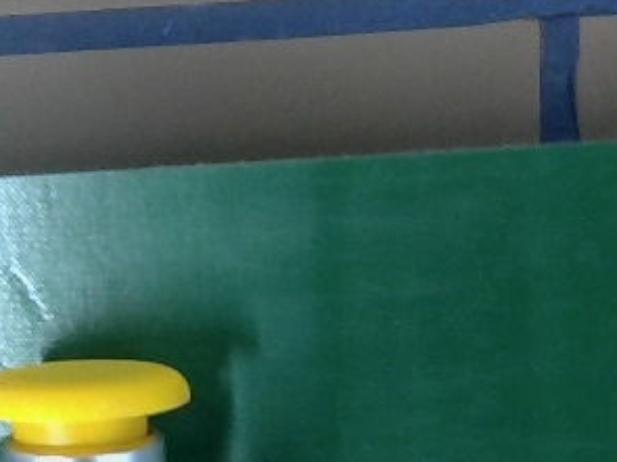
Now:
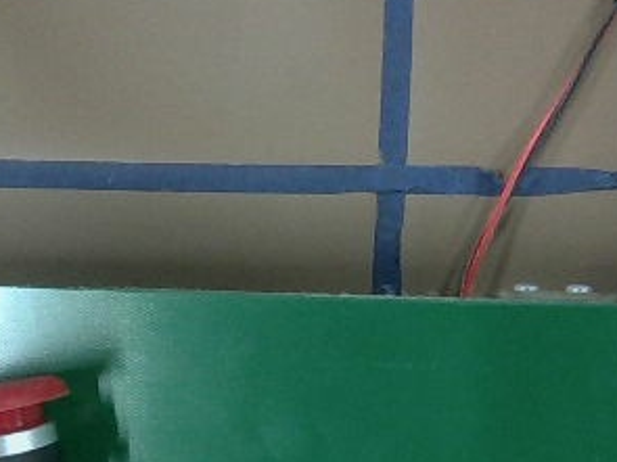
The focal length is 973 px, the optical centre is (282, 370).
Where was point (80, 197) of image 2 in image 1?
[125, 59]
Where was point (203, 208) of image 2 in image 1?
[299, 60]
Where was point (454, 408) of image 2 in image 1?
out of view
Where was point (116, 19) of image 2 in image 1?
out of view
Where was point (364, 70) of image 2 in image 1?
out of view
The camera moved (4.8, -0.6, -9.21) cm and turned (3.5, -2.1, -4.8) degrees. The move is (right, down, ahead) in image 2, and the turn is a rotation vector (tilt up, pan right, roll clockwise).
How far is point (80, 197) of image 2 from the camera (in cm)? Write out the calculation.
Same point in image 1: (125, 59)
Lens distortion: small
Without the rotation = (125, 59) rotated by (-3.5, 2.1, 4.8) degrees = (187, 114)
Shift in x = 187 − 80 = 107 px
Pixels from centre = 187 − 282 = -95 px
Depth = (focal length × move right − pixels from centre × move ahead) / shift = (973 × 4.8 − (-95) × (-9.21)) / 107 = (4670.4 − 874.95) / 107 = 3795.45 / 107 = 35.5 cm
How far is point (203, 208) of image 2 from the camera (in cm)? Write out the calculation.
Same point in image 1: (299, 60)
Lens distortion: small
Without the rotation = (299, 60) rotated by (-3.5, 2.1, 4.8) degrees = (357, 128)
Shift in x = 357 − 203 = 154 px
Pixels from centre = 357 − 282 = 75 px
Depth = (focal length × move right − pixels from centre × move ahead) / shift = (973 × 4.8 − 75 × (-9.21)) / 154 = (4670.4 − (-690.75)) / 154 = 5361.15 / 154 = 34.8 cm
